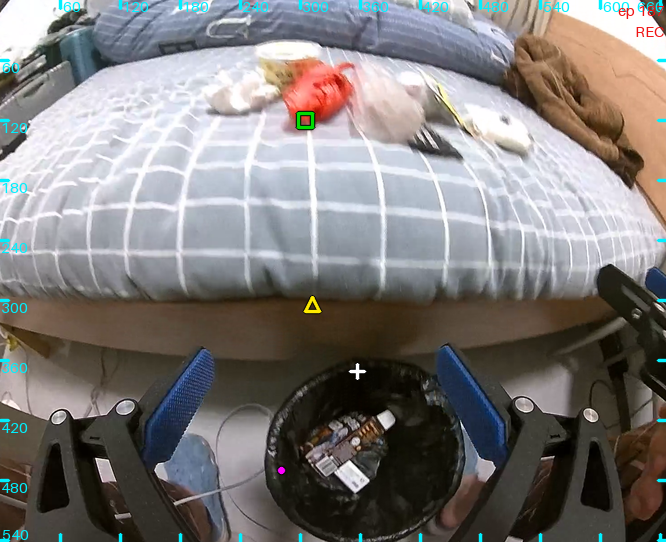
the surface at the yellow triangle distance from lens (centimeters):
25
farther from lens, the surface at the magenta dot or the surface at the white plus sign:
surface at the white plus sign
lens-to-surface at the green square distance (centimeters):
23
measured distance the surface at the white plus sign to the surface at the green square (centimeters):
33
